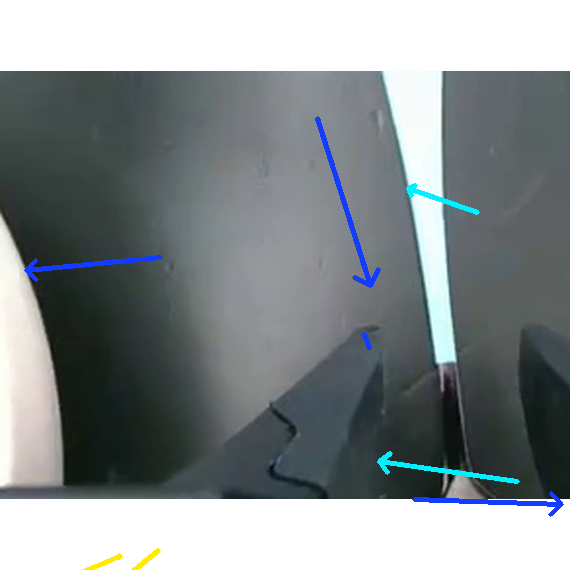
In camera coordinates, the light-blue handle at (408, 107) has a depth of 13.7 cm.
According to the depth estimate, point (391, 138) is 13.8 cm from the camera.
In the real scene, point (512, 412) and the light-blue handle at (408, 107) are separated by 6.9 cm, point to point.
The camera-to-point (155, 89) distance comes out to 15.0 cm.
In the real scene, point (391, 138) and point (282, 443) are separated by 8.9 cm, point to point.
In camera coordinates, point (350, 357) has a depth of 9.1 cm.
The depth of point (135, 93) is 15.0 cm.
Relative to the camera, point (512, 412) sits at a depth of 12.3 cm.
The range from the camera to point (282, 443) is 6.7 cm.
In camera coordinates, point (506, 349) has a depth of 12.5 cm.
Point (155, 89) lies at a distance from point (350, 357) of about 8.9 cm.
